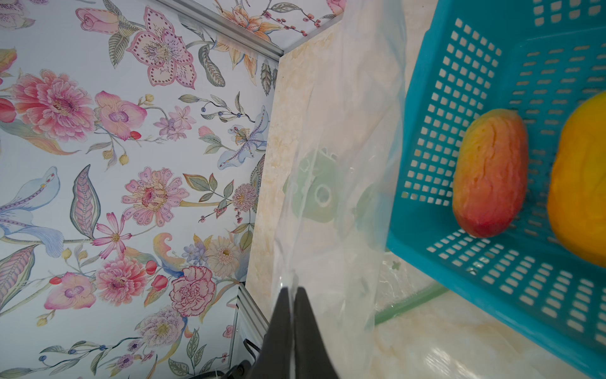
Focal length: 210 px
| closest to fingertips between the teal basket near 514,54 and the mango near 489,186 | the mango |
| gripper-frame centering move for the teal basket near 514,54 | 227 mm to the right, 100 mm up |
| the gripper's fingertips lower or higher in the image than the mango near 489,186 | lower |
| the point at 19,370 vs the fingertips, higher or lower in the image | lower |
